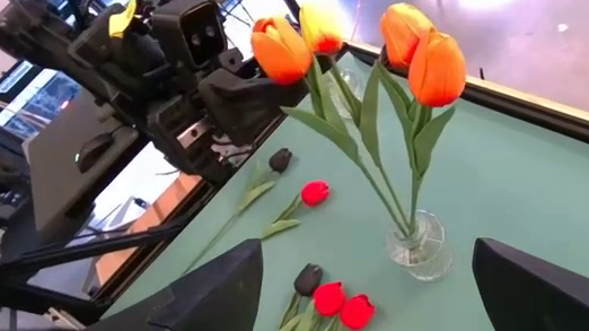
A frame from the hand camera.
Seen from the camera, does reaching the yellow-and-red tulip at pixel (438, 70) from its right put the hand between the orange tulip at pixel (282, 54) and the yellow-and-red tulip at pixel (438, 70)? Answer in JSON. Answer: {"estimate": "no"}
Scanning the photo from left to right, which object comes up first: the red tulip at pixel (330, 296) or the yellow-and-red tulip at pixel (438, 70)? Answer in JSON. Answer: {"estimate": "the red tulip"}
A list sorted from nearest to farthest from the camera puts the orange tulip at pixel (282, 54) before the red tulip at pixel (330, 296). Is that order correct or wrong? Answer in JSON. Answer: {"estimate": "correct"}
